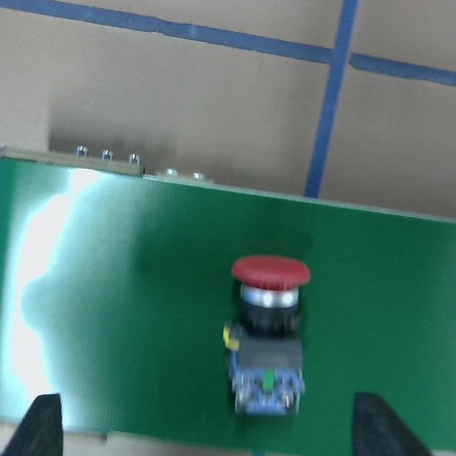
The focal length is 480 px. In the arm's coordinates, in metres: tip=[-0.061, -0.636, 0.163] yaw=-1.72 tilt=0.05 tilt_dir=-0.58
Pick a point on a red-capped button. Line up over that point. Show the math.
Red-capped button: pixel (273, 273)
Spot straight below the gripper: (194, 321)
Gap right in the picture ≈ 0.042 m
Gap up in the picture ≈ 0.030 m
Picture right, in the arm's axes = (cos(yaw), sin(yaw)) = (cos(-1.72), sin(-1.72)) = (-0.149, -0.989)
Picture up, in the arm's axes = (-sin(yaw), cos(yaw)) = (0.989, -0.149)
Move = gap right × picture right + gap up × picture up = 0.042 × (-0.149, -0.989) + 0.030 × (0.989, -0.149) = (0.023, -0.046) m
Target = tip + move = (-0.061, -0.636) + (0.023, -0.046) = (-0.038, -0.682) m
Length of the move = √(0.023² + (-0.046)²) = 0.051 m
Lined up to begin with (within 0.02 m)? 0.051 ≥ 0.02, so no
